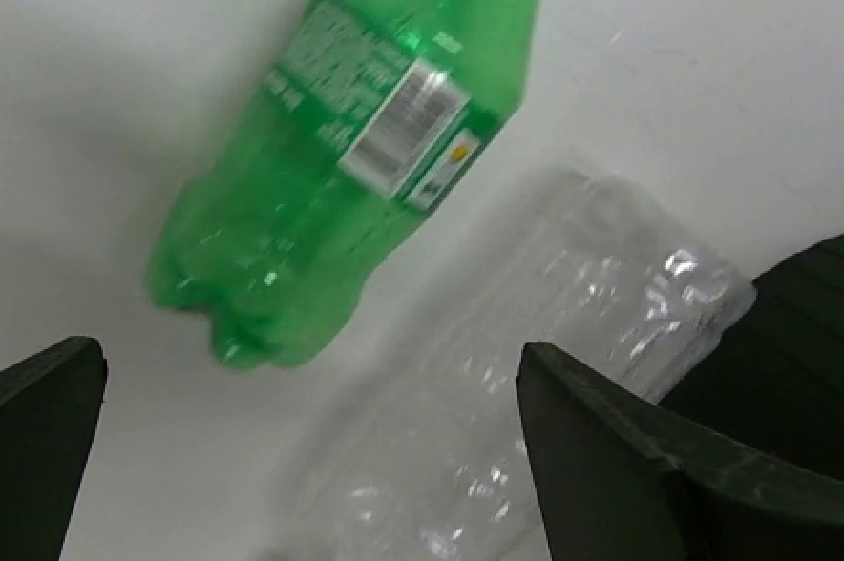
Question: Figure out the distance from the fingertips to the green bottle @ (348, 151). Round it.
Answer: 6 centimeters.

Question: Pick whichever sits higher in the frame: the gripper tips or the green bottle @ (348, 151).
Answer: The green bottle @ (348, 151).

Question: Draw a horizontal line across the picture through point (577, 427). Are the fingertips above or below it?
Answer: Above.

